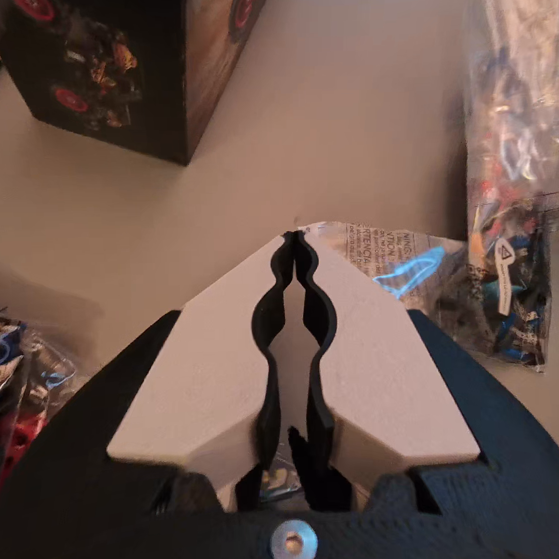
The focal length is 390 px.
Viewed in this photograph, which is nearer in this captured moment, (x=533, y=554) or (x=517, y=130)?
(x=533, y=554)

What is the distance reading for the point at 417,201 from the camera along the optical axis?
219 mm

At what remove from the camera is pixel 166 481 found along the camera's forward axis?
2.41 inches

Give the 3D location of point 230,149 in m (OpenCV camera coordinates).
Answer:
(-0.025, -0.067, 0.198)

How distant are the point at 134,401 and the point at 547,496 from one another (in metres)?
0.070

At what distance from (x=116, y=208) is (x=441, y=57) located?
22.2 centimetres

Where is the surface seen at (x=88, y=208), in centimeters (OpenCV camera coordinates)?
(-8.4, -3.2, 17.6)

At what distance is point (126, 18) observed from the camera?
0.113 m

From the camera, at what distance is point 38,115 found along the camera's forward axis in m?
0.175

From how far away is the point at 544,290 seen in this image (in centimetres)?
19.5

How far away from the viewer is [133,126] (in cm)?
16.5

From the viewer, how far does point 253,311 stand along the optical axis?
0.095 metres

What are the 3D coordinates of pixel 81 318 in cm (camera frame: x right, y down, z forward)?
(-8.2, 1.6, 16.6)

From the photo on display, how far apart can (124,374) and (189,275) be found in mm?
103

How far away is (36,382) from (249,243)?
0.336 feet

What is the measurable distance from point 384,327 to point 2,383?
118mm

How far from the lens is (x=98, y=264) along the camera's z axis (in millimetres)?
172

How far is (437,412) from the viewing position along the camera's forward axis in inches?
2.73

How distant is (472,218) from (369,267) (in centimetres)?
6.0

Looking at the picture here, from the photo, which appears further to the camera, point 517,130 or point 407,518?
point 517,130
